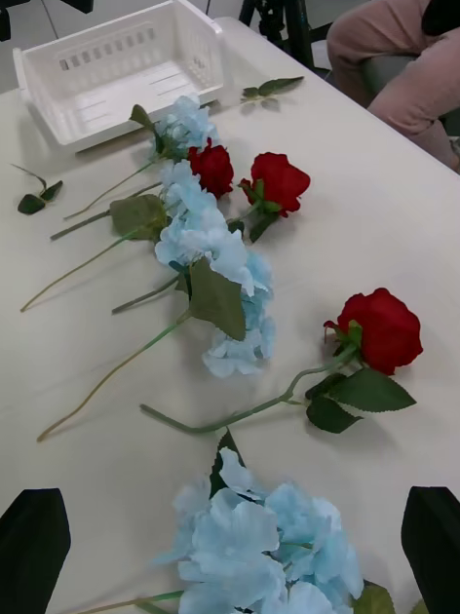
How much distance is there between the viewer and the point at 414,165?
0.574 m

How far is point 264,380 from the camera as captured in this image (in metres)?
0.412

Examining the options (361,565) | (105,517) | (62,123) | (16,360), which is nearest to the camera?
(361,565)

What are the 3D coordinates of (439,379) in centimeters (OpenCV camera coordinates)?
(21.1, 7.3, 38.6)

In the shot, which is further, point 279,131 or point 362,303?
point 279,131

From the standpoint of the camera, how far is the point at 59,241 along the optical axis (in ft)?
1.950

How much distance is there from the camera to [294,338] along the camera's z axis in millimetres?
436

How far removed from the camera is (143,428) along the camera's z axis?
401 millimetres

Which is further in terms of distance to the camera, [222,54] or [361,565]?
[222,54]

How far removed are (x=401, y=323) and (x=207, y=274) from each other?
0.607 ft

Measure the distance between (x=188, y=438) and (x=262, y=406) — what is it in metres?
0.082

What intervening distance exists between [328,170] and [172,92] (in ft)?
1.389

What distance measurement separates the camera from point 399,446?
355mm

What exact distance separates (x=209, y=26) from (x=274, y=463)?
2.480 ft

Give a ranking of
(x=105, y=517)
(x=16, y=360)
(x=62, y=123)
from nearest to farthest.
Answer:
(x=105, y=517) → (x=16, y=360) → (x=62, y=123)

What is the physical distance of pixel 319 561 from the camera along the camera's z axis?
26.2cm

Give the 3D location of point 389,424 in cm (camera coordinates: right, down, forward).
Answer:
(15.4, 11.3, 36.8)

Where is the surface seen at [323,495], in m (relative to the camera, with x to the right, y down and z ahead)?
(0.083, 0.169, 0.340)

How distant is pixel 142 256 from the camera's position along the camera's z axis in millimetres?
547

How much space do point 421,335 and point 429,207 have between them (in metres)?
0.208

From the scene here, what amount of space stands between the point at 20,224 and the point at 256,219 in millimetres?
397

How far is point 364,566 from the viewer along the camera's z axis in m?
0.307
